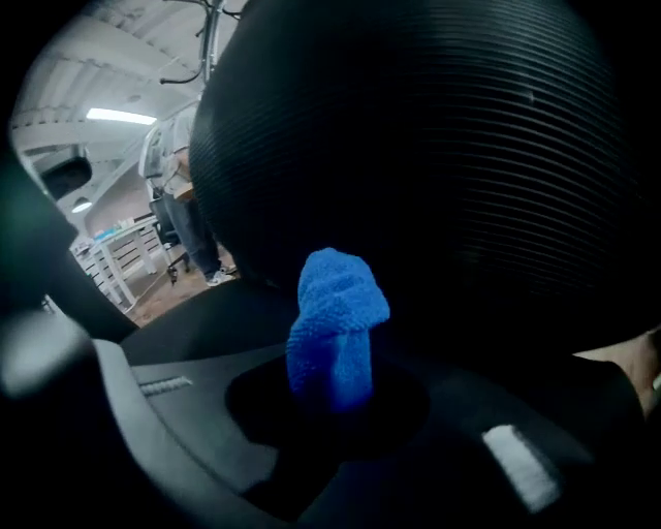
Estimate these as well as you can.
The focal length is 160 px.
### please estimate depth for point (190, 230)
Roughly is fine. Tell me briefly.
The distance from the camera to point (190, 230) is 36 inches.

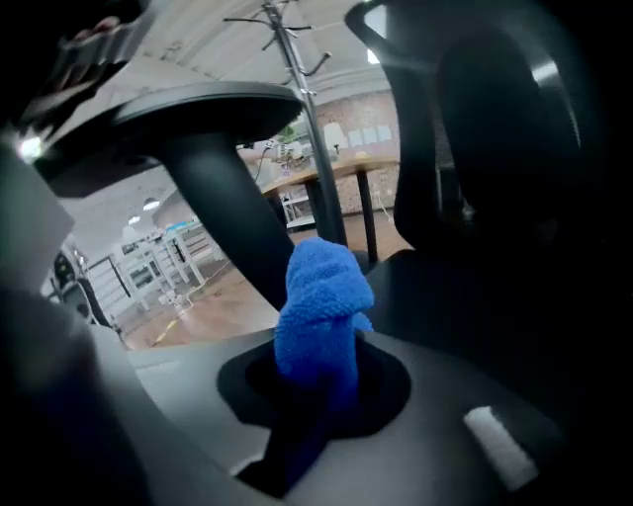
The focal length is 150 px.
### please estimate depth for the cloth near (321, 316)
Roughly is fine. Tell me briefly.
The distance from the camera to the cloth near (321, 316) is 3 inches.

